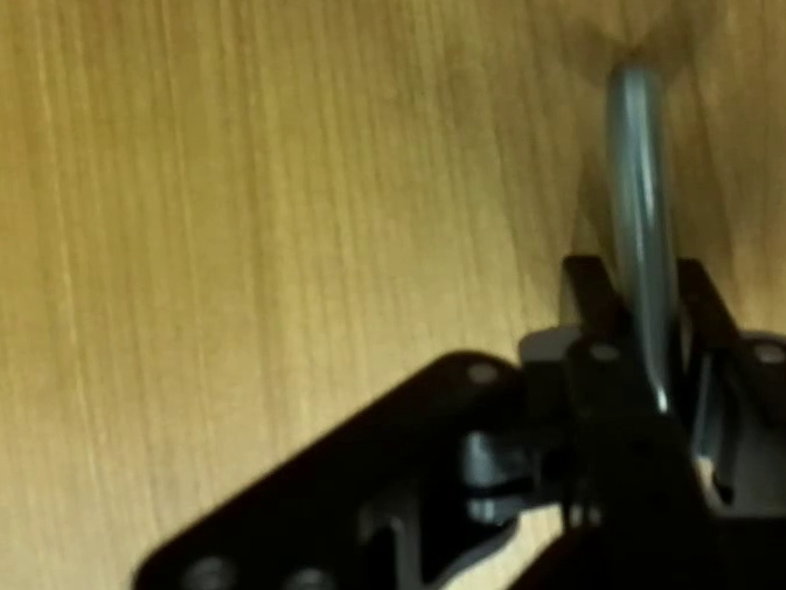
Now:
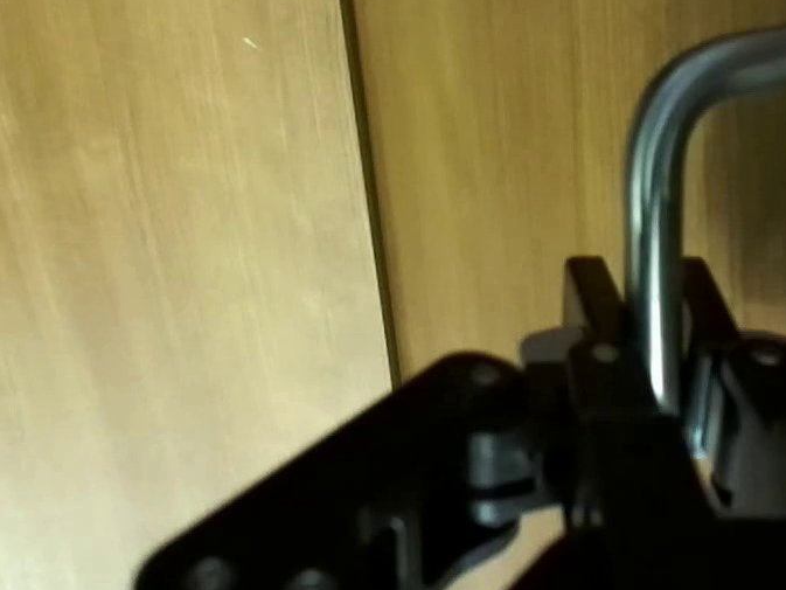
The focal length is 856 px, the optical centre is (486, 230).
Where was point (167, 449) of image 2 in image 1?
out of view
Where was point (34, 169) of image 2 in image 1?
out of view
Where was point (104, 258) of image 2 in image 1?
out of view
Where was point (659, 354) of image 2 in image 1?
moved
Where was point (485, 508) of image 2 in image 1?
on the gripper
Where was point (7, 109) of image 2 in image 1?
out of view
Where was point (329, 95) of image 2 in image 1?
out of view
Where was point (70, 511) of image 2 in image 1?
out of view
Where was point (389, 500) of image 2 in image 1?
on the gripper
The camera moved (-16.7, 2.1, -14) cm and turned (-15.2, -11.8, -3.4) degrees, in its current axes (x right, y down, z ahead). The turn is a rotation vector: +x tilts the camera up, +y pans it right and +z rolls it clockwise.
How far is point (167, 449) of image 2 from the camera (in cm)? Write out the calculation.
Match in image 1: out of view, so can't triangulate
Depth ≈ 54.6 cm
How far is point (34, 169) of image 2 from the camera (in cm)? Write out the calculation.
Match in image 1: out of view, so can't triangulate
Depth ≈ 49.5 cm
